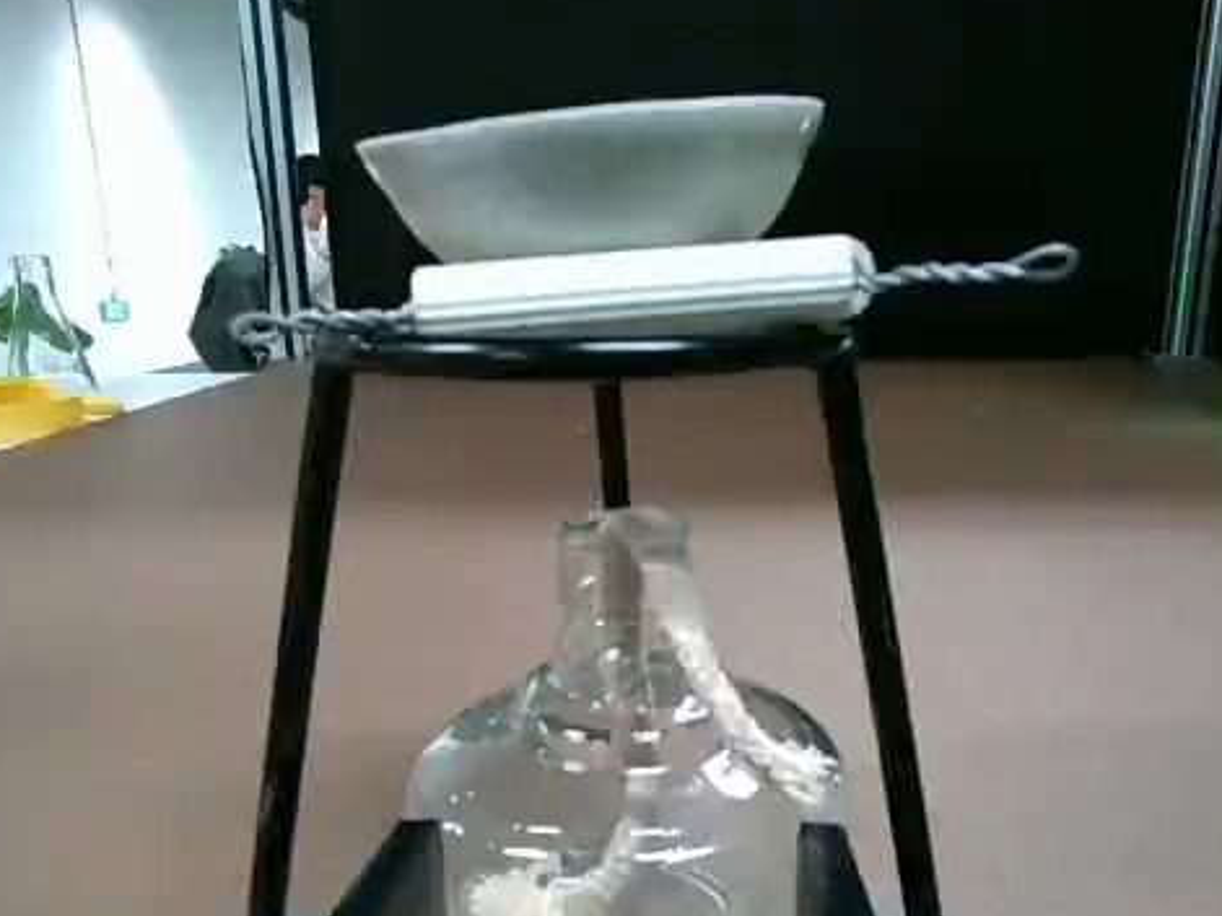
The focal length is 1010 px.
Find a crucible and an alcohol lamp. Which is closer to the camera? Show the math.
Crucible: at (587, 169), depth ~ 11.7 cm
Alcohol lamp: at (621, 847), depth ~ 15.4 cm
Comparison: 11.7 < 15.4
Closer: crucible
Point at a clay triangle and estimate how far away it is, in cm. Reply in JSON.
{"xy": [631, 281], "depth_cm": 11.7}
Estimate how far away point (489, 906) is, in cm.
16.0
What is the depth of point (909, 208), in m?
1.250
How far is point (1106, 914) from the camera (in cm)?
21.4
